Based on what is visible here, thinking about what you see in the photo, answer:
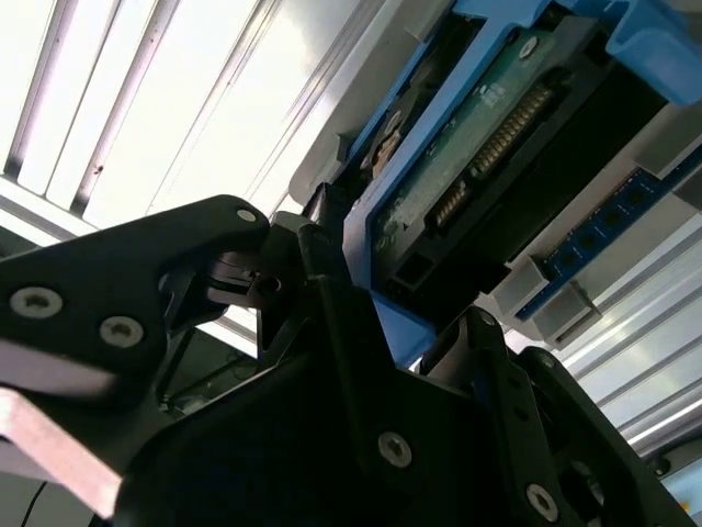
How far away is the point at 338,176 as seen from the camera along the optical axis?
0.220 metres

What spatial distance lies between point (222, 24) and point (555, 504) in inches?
9.20

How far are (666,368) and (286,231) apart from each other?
34.7 centimetres

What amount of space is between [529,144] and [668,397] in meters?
0.368

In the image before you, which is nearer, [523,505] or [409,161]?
[523,505]

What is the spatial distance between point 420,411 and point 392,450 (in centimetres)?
1.8

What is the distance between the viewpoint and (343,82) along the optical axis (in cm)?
22.5

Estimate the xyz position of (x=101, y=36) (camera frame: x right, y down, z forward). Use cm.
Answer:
(-12.5, -11.4, 21.8)

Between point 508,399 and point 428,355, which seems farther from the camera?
point 428,355

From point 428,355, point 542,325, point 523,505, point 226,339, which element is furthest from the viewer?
point 226,339

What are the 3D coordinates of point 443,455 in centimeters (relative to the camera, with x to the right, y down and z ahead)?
(1.6, 3.3, 7.4)

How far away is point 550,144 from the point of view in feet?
0.281

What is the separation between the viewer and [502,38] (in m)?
0.108

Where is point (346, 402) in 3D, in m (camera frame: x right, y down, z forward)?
(0.000, 0.022, 0.068)

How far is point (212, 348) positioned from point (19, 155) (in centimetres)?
118.5

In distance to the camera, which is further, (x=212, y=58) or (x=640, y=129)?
(x=212, y=58)

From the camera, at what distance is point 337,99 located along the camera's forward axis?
0.753ft

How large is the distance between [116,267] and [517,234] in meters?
0.080

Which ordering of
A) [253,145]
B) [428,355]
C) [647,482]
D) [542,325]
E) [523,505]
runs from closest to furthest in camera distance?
[523,505] → [647,482] → [428,355] → [253,145] → [542,325]

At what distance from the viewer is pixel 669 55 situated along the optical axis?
0.223 ft

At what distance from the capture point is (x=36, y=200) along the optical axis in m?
0.266

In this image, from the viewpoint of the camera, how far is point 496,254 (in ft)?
0.324

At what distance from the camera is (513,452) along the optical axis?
0.242 ft
